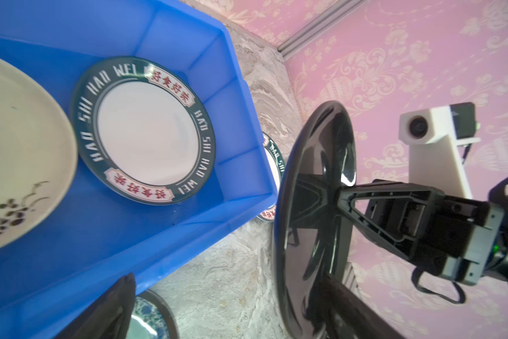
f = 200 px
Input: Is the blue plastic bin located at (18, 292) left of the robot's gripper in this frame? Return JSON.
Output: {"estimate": true}
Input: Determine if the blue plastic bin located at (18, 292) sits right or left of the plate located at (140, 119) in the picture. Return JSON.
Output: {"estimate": "left"}
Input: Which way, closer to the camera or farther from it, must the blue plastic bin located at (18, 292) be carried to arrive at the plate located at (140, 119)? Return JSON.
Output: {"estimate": "farther"}
